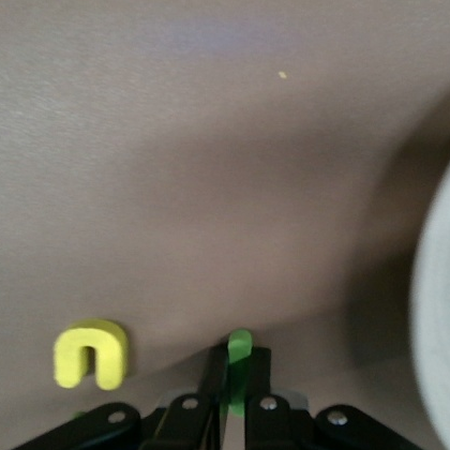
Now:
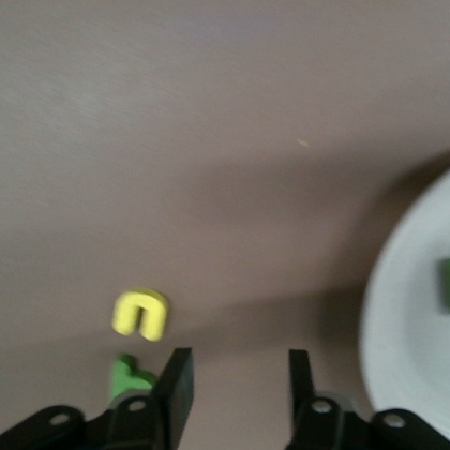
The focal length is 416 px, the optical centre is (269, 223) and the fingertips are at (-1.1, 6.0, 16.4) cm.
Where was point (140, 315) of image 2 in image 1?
[89, 357]
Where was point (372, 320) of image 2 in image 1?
[424, 321]
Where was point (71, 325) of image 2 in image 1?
out of view
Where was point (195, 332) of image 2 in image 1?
[170, 370]
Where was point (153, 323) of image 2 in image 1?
[109, 365]
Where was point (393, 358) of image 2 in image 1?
out of view
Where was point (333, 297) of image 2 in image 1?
[356, 307]
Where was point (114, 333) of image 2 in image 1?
[56, 388]
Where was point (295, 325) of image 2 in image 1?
[312, 356]
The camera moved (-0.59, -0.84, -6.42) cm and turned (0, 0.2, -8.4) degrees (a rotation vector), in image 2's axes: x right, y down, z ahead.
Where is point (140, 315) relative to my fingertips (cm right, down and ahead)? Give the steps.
In image 1: (89, 357)
Lens distortion: small
With the camera's turn undone = (89, 357) rotated by (0, -0.2, 8.4) degrees = (70, 329)
Disparity in x = 70 − 140 = -70 px
Pixels from centre = 70 − 269 = -199 px
Depth = (focal length × move right − pixels from centre × move ahead) / disparity = (416 × (-0.59) − (-199) × (-6.42)) / (-70) = (-245.44 − 1277.58) / (-70) = -1523.02 / (-70) = 21.8 cm
Right of the camera = (x − centre x) × depth / focal length = (140 − 269) × 21.8 / 416 = -6.8 cm
Down from the camera = (y − centre y) × depth / focal length = (315 − 223) × 21.8 / 416 = 4.8 cm
Offset = (right, down, depth) − fingertips = (-6.8, 4.8, 21.8) − (-1.1, 6.0, 16.4) = (-5.7, -1.2, 5.4) cm
Is that point where the fingertips would close? no
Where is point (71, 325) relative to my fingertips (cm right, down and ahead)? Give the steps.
In image 1: out of view, so can't triangulate
Depth ≈ 21.7 cm
Right of the camera = (x − centre x) × depth / focal length = (71 − 269) × 21.7 / 416 = -10.3 cm
Down from the camera = (y − centre y) × depth / focal length = (325 − 223) × 21.7 / 416 = 5.3 cm
Offset = (right, down, depth) − fingertips = (-10.3, 5.3, 21.7) − (-1.1, 6.0, 16.4) = (-9.2, -0.7, 5.3) cm
Is that point where the fingertips would close? no
